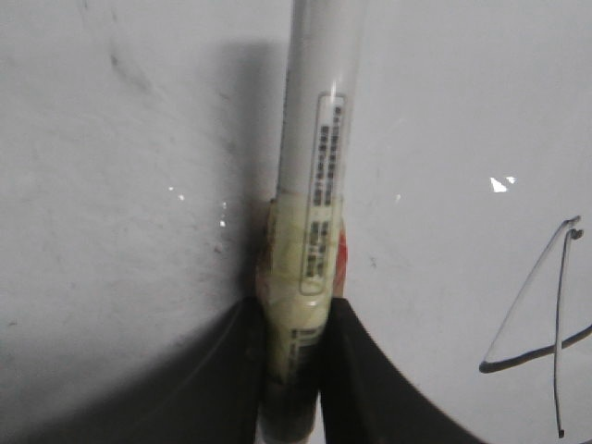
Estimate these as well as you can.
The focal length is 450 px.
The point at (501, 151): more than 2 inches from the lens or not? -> Yep.
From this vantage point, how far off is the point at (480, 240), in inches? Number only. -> 5.6
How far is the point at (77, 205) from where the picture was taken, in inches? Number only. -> 4.0
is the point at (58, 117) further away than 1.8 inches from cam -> Yep.
